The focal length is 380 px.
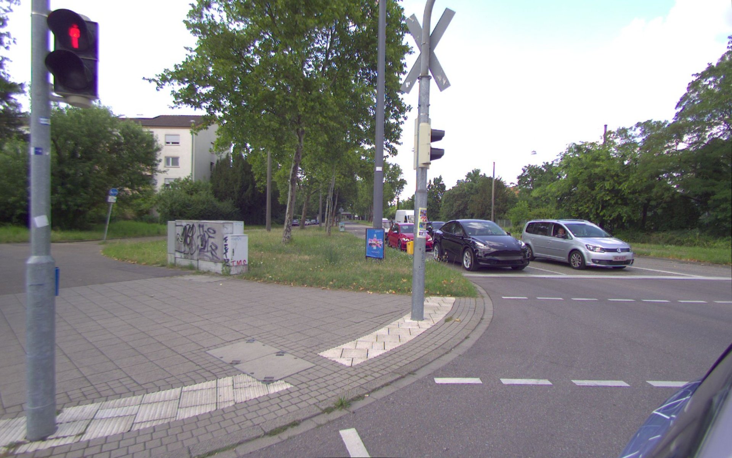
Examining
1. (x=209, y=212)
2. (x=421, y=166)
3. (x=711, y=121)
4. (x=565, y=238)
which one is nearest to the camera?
(x=421, y=166)

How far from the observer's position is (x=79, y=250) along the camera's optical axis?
644 inches

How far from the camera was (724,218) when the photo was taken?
25.7 metres

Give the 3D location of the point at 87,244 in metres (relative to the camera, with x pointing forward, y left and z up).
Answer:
(18.89, 13.68, -0.97)

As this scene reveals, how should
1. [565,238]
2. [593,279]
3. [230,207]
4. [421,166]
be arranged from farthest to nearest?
1. [230,207]
2. [565,238]
3. [593,279]
4. [421,166]

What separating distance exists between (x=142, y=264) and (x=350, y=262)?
6647 millimetres

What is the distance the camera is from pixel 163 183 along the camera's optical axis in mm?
49177

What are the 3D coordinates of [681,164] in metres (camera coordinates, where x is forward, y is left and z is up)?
(28.51, -24.10, 4.36)

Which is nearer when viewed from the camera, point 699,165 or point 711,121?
point 711,121

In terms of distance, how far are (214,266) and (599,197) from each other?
31.6m

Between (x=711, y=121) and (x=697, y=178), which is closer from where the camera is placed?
(x=711, y=121)

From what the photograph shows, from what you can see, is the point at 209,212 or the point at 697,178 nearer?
the point at 697,178

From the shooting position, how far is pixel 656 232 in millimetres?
30173

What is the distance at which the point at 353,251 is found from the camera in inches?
609

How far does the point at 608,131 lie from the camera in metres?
33.7

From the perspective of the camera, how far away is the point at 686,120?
25.7m

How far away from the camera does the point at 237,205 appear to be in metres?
49.5

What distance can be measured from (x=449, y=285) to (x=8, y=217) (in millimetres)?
32474

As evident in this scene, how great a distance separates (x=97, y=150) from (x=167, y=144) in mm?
25467

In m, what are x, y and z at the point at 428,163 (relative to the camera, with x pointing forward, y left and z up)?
(5.69, -1.01, 0.89)

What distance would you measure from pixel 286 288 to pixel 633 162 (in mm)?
31691

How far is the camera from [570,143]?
34.0m

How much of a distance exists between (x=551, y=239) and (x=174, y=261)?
1294 centimetres
